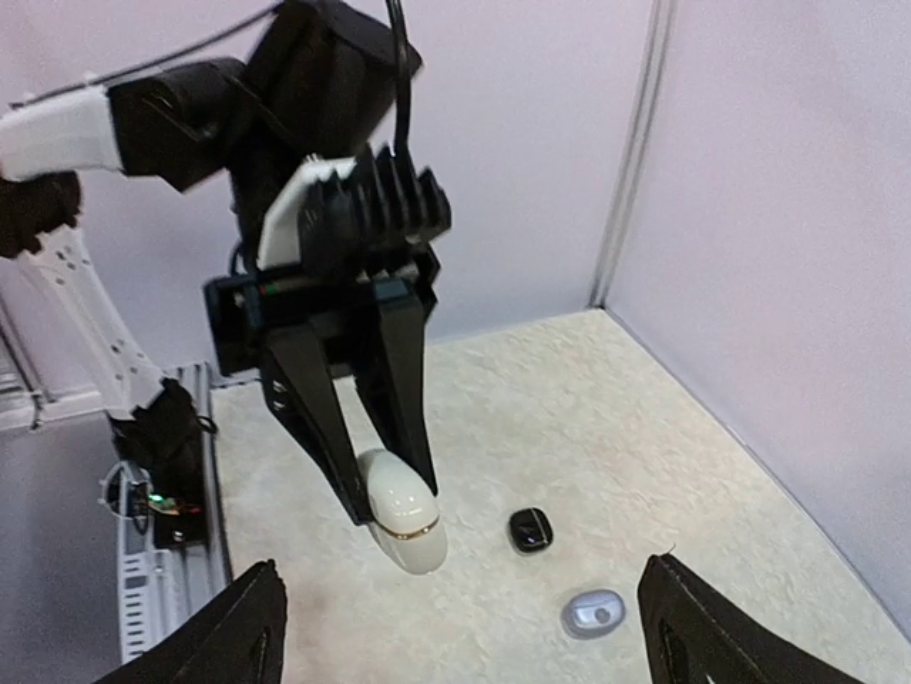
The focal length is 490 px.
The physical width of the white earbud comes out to 2.3 centimetres.
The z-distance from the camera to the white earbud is 15.9 centimetres.
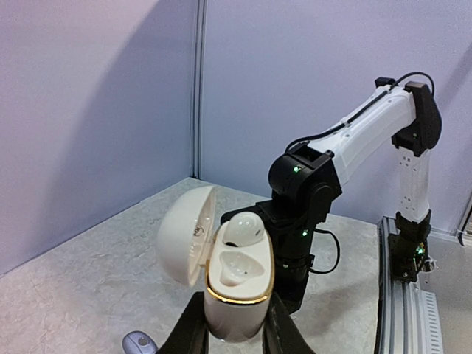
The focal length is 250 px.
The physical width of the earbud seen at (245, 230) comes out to 1.2 centimetres.
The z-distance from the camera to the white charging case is 7.1 centimetres.
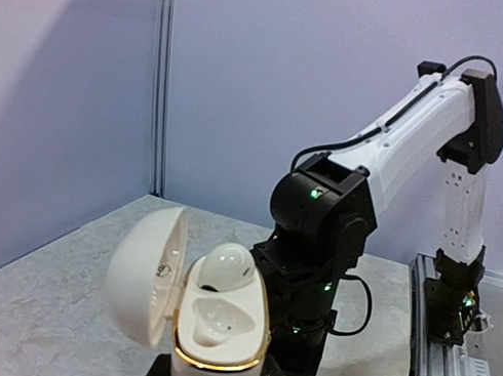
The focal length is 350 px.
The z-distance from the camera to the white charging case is 7.0 centimetres.
